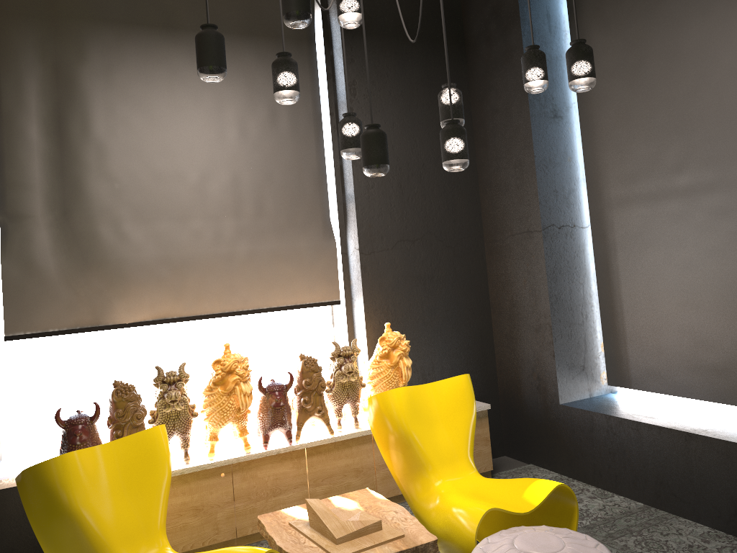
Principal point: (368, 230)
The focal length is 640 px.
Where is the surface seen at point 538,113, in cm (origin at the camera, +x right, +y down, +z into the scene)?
(122, -84, 456)

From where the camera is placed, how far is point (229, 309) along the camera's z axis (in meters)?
4.37

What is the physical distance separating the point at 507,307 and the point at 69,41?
356cm

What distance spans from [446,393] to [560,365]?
1.22 meters

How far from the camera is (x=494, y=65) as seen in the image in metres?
4.86

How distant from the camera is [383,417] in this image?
342cm

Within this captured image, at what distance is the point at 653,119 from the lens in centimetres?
411

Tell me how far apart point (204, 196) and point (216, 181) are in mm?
138

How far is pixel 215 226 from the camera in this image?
14.4 ft

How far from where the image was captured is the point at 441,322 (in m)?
4.84

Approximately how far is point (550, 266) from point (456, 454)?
1.61 metres

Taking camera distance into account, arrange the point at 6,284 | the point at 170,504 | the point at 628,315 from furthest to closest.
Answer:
the point at 628,315 > the point at 6,284 > the point at 170,504

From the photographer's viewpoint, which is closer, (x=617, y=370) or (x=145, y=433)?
(x=145, y=433)

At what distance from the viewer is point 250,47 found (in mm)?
4616

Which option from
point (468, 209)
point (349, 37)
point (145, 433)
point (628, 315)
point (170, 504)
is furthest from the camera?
point (468, 209)

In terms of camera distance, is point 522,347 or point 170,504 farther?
point 522,347

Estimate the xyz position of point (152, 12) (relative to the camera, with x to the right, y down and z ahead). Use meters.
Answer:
(-1.47, -1.48, 4.33)

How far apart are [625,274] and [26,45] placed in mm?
4178

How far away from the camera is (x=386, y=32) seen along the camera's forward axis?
4.87 meters

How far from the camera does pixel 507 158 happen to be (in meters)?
4.77

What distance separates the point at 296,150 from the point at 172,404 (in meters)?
2.03

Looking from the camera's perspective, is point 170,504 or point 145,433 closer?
point 145,433

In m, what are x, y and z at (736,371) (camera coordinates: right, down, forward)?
(2.13, 0.82, 3.69)
